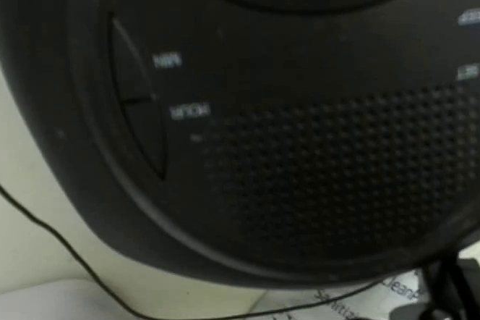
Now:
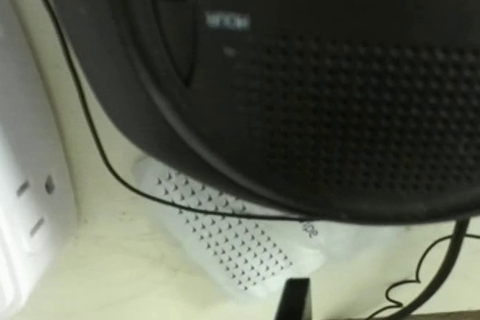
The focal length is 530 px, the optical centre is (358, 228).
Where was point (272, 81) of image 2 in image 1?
moved
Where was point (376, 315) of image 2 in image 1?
out of view
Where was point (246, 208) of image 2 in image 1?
out of view
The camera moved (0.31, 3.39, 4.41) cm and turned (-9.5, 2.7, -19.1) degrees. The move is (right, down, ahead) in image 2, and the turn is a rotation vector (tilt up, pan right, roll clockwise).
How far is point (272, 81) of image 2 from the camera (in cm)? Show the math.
In image 1: it moved, so can't triangulate
Depth by eye ≈ 10.2 cm
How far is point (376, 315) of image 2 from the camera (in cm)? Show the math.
In image 1: out of view, so can't triangulate
Depth by eye ≈ 22.2 cm
